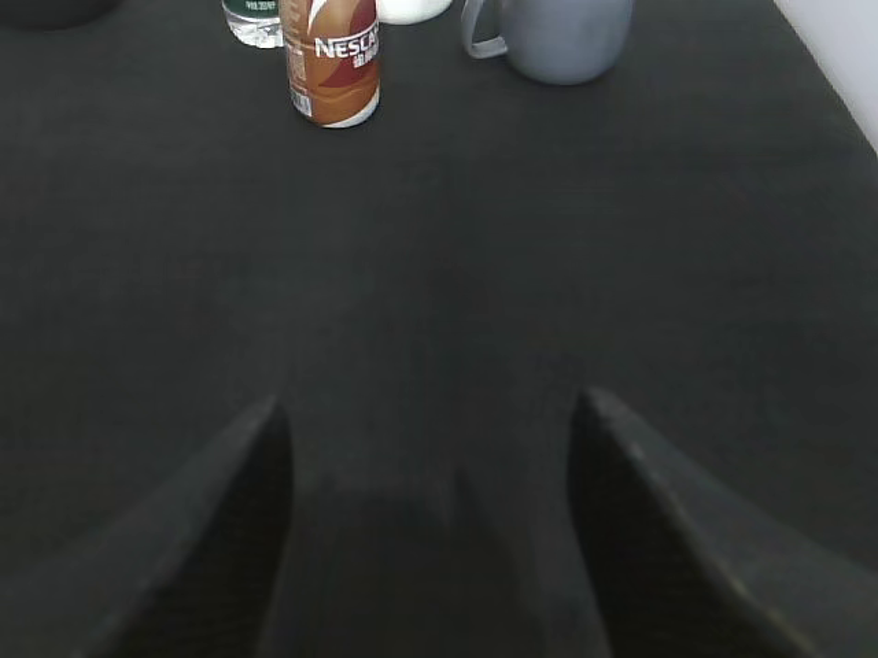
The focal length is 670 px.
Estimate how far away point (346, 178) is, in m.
0.359
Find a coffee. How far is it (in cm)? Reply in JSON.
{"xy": [335, 62], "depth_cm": 34.7}
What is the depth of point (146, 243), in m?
0.327
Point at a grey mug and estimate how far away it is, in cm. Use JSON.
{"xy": [557, 33], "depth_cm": 39.0}
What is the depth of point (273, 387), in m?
0.280
